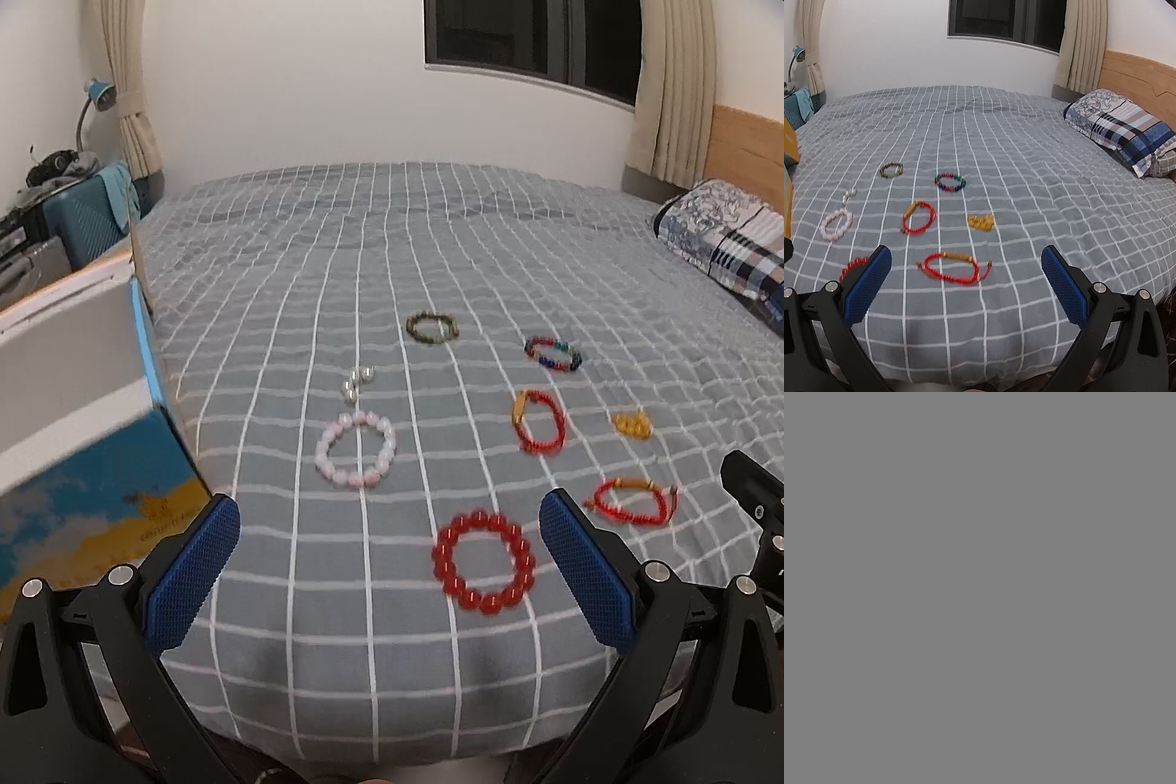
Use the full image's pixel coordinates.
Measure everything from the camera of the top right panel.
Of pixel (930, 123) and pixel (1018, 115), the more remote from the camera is pixel (1018, 115).
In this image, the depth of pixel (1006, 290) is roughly 22 centimetres.
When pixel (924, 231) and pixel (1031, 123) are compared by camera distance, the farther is pixel (1031, 123).
